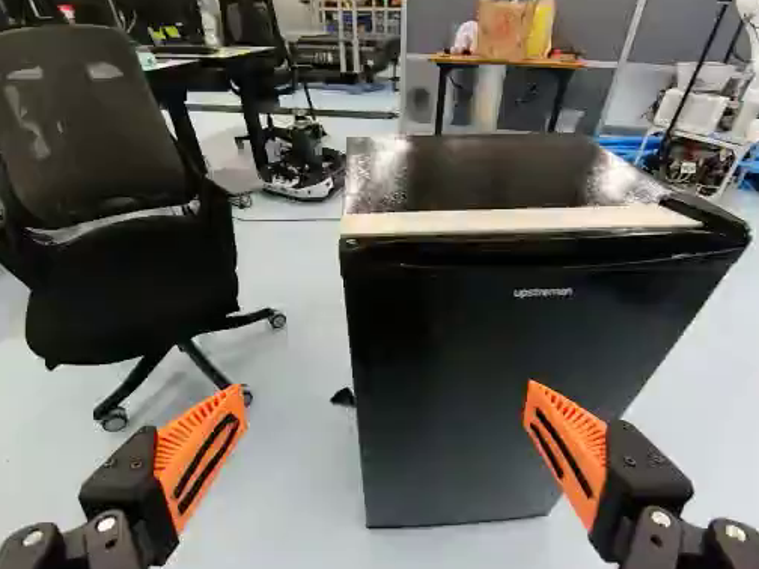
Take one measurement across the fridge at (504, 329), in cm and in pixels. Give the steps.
Physical size ≈ 44.0 cm
Edge pixels: (348, 329), (684, 329)
Apparent size = 684 - 348 = 336 px
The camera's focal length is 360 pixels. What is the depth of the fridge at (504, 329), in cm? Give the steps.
Distance = focal length · physical size / apparent size = 360 · 44.0 / 336 = 47.1 cm
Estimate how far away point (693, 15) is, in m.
2.21
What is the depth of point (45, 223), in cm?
82.8
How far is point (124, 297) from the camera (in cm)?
83.4
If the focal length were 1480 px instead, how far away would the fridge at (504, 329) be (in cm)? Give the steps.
Distance = focal length · physical size / apparent size = 1480 · 44.0 / 336 = 193.8 cm
